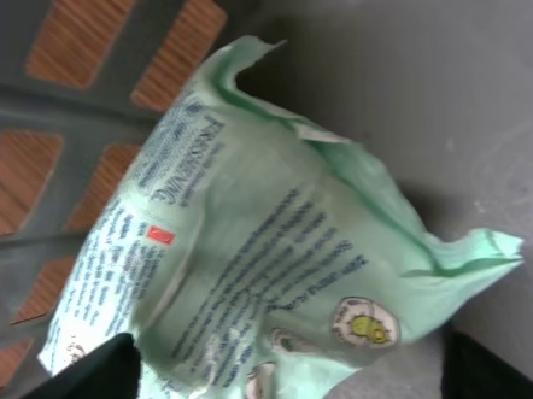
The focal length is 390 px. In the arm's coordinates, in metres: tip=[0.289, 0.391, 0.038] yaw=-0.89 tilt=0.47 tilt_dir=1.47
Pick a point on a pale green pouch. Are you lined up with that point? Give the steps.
Pale green pouch: pixel (267, 265)
Going straight down, the gripper lands at: (273, 356)
Offset right in the image ≈ 0.002 m
Offset up in the image ≈ 0.025 m
Image right, in the arm's axes = (cos(yaw), sin(yaw)) = (cos(-0.89), sin(-0.89)) = (0.629, -0.777)
Image up, in the arm's axes = (-sin(yaw), cos(yaw)) = (0.777, 0.629)
Move = offset right × image right + offset up × image up = 0.002 × (0.629, -0.777) + 0.025 × (0.777, 0.629) = (0.021, 0.014) m
Target = tip + move = (0.289, 0.391) + (0.021, 0.014) = (0.310, 0.405) m
Length of the move = √(0.021² + 0.014²) = 0.025 m
Lined up (within 0.02 m)? 0.025 ≥ 0.02, so no
